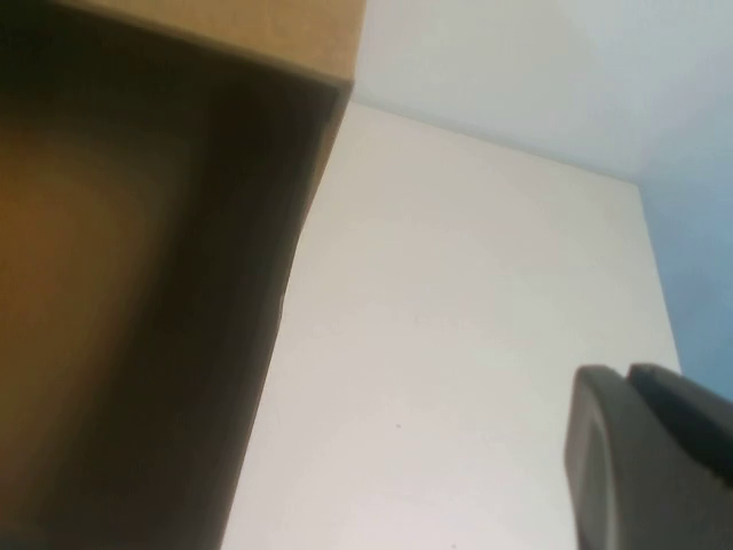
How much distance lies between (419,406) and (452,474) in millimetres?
58

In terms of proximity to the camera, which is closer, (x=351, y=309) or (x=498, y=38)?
(x=351, y=309)

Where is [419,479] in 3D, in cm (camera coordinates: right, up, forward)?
(4.5, -14.3, 50.5)

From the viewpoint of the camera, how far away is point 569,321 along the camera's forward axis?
64.0cm

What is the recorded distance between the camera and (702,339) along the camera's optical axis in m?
0.975

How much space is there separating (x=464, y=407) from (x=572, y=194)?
0.319 meters

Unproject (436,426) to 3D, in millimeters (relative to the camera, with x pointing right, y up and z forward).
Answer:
(62, -112, 536)

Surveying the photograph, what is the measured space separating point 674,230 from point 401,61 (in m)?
0.392

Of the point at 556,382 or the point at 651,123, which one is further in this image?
the point at 651,123

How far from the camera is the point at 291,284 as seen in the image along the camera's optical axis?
585mm

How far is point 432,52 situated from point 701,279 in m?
0.467

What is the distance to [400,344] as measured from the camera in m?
0.575

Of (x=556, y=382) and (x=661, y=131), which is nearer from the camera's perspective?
(x=556, y=382)

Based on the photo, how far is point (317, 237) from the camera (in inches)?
24.61

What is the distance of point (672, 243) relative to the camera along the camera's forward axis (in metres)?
0.849

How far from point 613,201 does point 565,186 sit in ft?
0.187

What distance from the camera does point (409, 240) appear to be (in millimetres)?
652

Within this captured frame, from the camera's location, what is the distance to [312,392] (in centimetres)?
52.7

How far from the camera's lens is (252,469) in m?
0.479

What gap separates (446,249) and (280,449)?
0.862 ft

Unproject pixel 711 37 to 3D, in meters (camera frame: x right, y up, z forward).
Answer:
(0.326, 0.226, 0.641)
